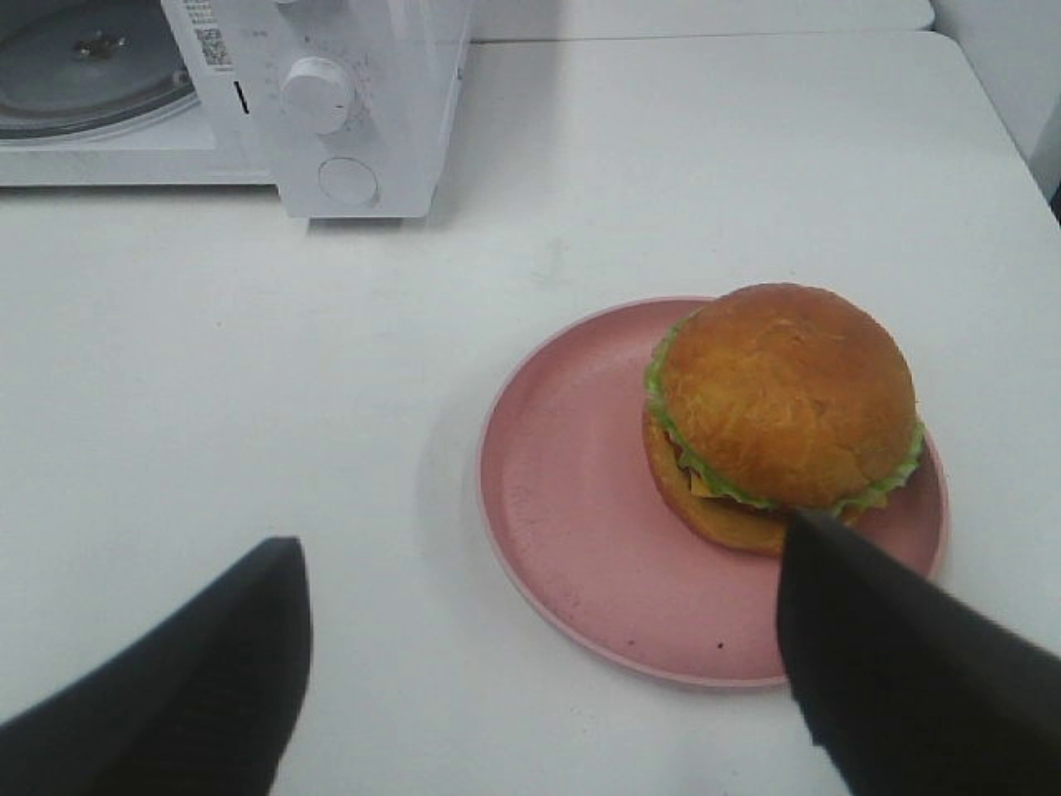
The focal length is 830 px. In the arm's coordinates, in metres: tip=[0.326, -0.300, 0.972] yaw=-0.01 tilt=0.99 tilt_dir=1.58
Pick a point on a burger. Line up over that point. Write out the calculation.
Burger: at (780, 417)
Going straight down, the gripper lands: below the image
Offset right in the image ≈ 0.098 m
Offset up in the image ≈ 0.127 m
Image right, in the arm's axes = (cos(yaw), sin(yaw)) = (cos(-0.01), sin(-0.01)) = (1.000, -0.010)
Image up, in the arm's axes = (-sin(yaw), cos(yaw)) = (0.010, 1.000)
Move = offset right × image right + offset up × image up = 0.098 × (1.000, -0.010) + 0.127 × (0.010, 1.000) = (0.099, 0.126) m
Target = tip + move = (0.326, -0.300) + (0.099, 0.126) = (0.425, -0.174) m
Distance to move = √(0.099² + 0.126²) = 0.160 m
Already lined up (within 0.02 m)? 0.160 ≥ 0.02, so no
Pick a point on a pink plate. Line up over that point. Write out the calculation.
Pink plate: at (564, 499)
Going straight down, the gripper lands: below the image
Offset right in the image ≈ 0.017 m
Offset up in the image ≈ 0.139 m
Image right, in the arm's axes = (cos(yaw), sin(yaw)) = (cos(-0.01), sin(-0.01)) = (1.000, -0.010)
Image up, in the arm's axes = (-sin(yaw), cos(yaw)) = (0.010, 1.000)
Move = offset right × image right + offset up × image up = 0.017 × (1.000, -0.010) + 0.139 × (0.010, 1.000) = (0.018, 0.139) m
Target = tip + move = (0.326, -0.300) + (0.018, 0.139) = (0.344, -0.161) m
Distance to move = √(0.018² + 0.139²) = 0.140 m
Already lined up (within 0.02 m)? 0.140 ≥ 0.02, so no
